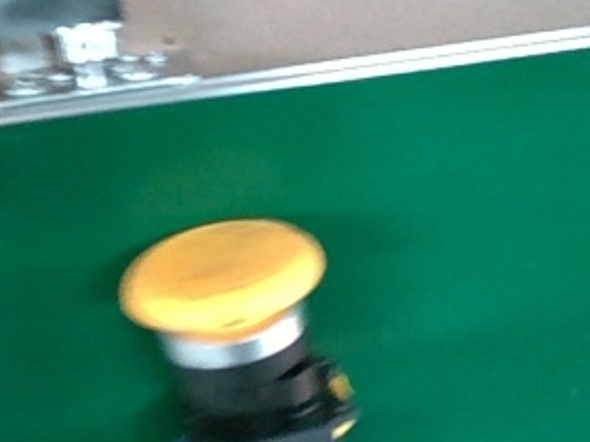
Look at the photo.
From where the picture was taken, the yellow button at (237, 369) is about 17.5 cm away.
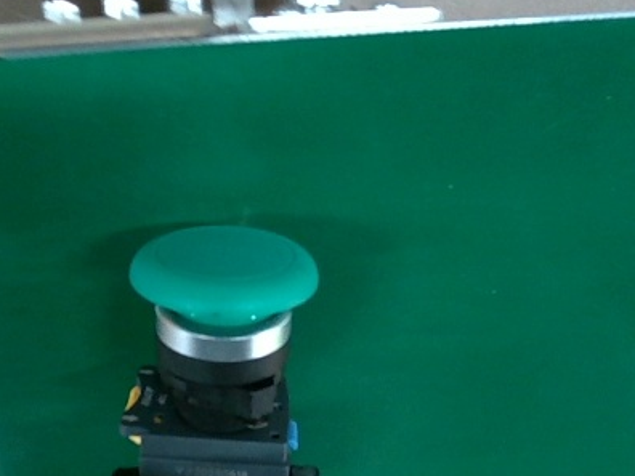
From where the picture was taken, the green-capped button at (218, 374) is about 12.2 cm away.
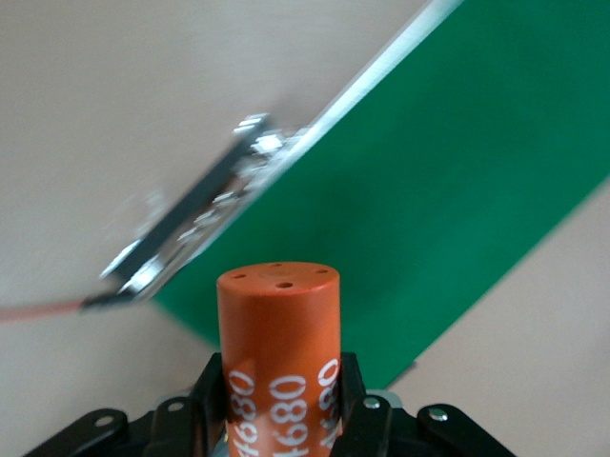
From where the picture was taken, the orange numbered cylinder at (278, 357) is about 12.2 cm away.
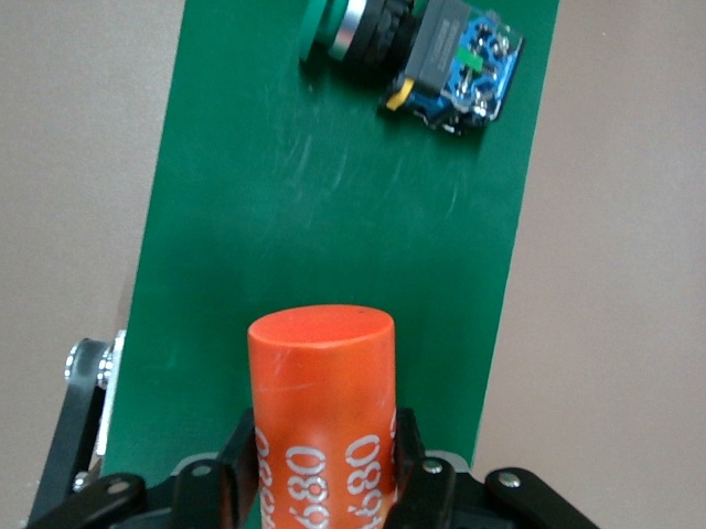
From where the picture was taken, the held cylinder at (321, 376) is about 11.7 cm away.
